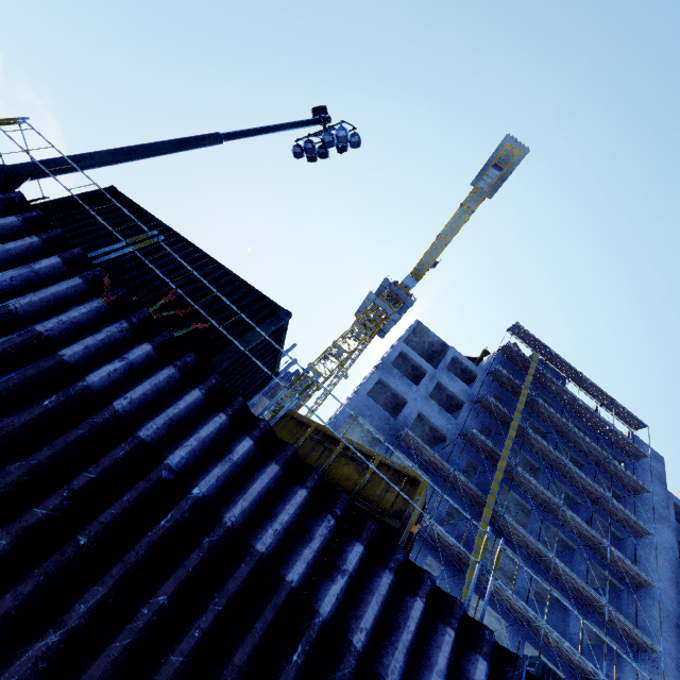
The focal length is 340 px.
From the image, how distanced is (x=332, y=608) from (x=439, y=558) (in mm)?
20400

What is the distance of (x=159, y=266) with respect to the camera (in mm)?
7449

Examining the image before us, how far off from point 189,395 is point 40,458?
163 cm

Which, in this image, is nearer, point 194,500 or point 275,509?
point 194,500

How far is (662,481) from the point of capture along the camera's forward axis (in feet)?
106

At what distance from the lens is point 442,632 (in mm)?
4242

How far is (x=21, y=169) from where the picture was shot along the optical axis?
669 cm

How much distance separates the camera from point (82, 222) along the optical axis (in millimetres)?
7730

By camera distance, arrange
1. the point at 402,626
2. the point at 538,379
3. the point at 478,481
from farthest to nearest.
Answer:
the point at 538,379, the point at 478,481, the point at 402,626

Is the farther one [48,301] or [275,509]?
[48,301]

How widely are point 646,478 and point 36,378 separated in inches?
1747

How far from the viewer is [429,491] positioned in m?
22.8

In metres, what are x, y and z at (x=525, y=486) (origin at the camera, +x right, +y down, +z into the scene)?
(12.99, 10.23, 23.81)

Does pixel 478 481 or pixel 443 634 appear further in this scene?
pixel 478 481

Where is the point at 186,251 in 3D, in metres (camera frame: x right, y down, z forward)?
(-3.59, -2.07, 7.95)

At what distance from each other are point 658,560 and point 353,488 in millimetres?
35372

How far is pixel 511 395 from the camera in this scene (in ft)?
102

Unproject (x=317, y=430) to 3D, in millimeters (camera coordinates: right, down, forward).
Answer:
(-500, 1988, 7441)

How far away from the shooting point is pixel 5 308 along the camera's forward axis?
4.45 meters

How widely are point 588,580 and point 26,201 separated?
34282mm

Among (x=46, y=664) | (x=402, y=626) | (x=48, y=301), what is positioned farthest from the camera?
(x=48, y=301)

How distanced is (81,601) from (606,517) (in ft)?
118

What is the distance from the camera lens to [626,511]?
86.0 feet
